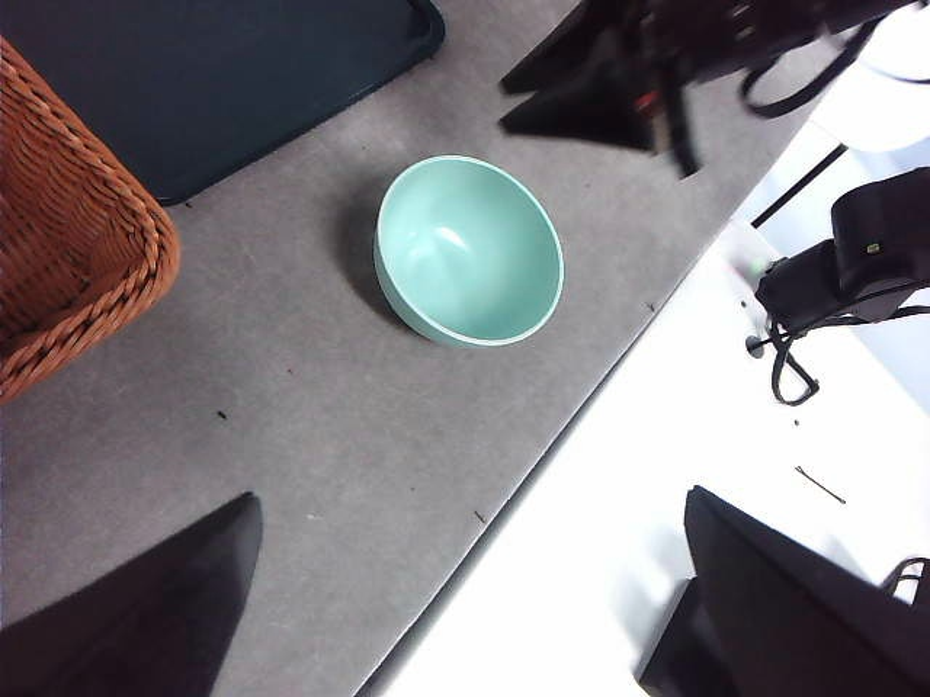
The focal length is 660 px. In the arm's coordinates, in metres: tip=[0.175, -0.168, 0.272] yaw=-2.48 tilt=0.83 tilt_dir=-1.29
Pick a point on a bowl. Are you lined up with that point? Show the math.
Bowl: at (468, 249)
Spot straight below the gripper: (294, 584)
Error right in the picture ≈ 0.092 m
Error up in the picture ≈ 0.215 m
Picture right, in the arm's axes = (cos(yaw), sin(yaw)) = (cos(-2.48), sin(-2.48)) = (-0.789, -0.614)
Picture up, in the arm's axes = (-sin(yaw), cos(yaw)) = (0.614, -0.789)
Move = error right * picture right + error up * picture up = 0.092 * (-0.789, -0.614) + 0.215 * (0.614, -0.789) = (0.059, -0.226) m
New position = tip + move = (0.175, -0.168) + (0.059, -0.226) = (0.234, -0.394) m
Distance to move = sqrt(0.059^2 + (-0.226)^2) = 0.234 m
Lined up (within 0.02 m)? 0.234 >= 0.02, so no
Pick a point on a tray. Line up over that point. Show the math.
Tray: at (220, 74)
Spot straight below the gripper: (294, 584)
Error right in the picture ≈ -0.078 m
Error up in the picture ≈ 0.291 m
Picture right, in the arm's axes = (cos(yaw), sin(yaw)) = (cos(-2.48), sin(-2.48)) = (-0.789, -0.614)
Picture up, in the arm's axes = (-sin(yaw), cos(yaw)) = (0.614, -0.789)
Move = error right * picture right + error up * picture up = -0.078 * (-0.789, -0.614) + 0.291 * (0.614, -0.789) = (0.240, -0.182) m
New position = tip + move = (0.175, -0.168) + (0.240, -0.182) = (0.415, -0.350) m
Distance to move = sqrt(0.240^2 + (-0.182)^2) = 0.301 m
Already lined up (within 0.02 m)? 0.301 >= 0.02, so no
